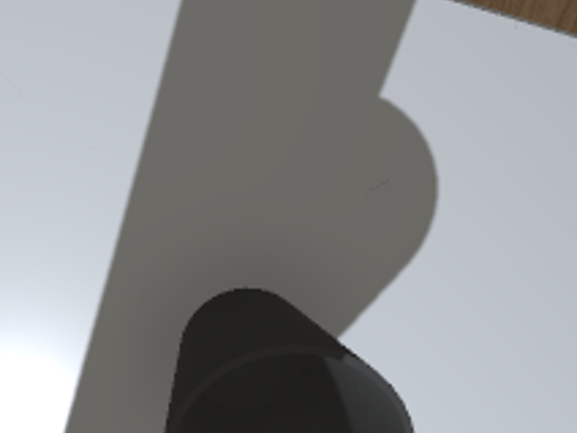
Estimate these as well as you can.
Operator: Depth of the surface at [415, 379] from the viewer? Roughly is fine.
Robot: around 15 in
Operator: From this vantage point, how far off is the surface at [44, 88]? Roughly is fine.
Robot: around 12 in
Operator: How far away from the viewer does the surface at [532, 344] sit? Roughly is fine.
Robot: around 15 in
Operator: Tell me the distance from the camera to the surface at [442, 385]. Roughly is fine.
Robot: around 15 in
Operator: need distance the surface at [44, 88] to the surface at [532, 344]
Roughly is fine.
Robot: around 10 in
